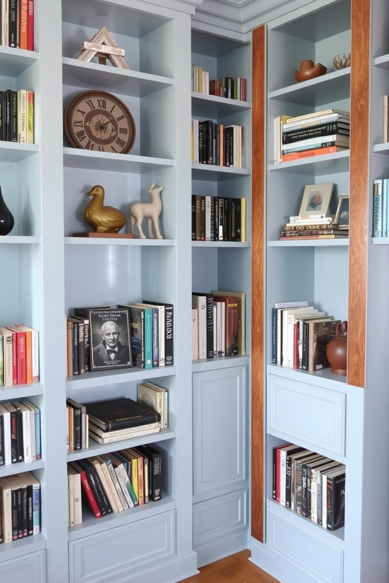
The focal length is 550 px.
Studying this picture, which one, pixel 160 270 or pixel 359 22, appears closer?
pixel 359 22

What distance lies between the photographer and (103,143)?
7.65 feet

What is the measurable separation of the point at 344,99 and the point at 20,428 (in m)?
2.02

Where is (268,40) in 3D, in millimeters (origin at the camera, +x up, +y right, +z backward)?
(1150, 341, -2544)

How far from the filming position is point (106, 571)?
2.31 meters

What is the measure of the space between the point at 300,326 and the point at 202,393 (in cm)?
55

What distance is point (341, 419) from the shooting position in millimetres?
2237

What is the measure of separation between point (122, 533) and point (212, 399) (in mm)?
707

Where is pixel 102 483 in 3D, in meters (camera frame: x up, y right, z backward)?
(-0.81, -0.39, -2.33)

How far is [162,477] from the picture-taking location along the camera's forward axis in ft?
8.44

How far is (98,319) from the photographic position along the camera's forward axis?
2.39 m

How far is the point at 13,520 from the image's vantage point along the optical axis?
2.12 metres

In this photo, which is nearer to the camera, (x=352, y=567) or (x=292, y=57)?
(x=352, y=567)

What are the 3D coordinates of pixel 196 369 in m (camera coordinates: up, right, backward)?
(-0.36, 0.01, -2.56)

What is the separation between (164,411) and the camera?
2.50 m

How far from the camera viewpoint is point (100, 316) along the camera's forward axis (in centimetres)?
240

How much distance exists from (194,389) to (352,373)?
743mm

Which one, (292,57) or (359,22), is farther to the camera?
(292,57)

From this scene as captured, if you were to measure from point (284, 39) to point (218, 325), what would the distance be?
1375 mm

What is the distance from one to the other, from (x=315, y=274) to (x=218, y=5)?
1.34 meters

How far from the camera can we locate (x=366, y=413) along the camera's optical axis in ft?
7.08
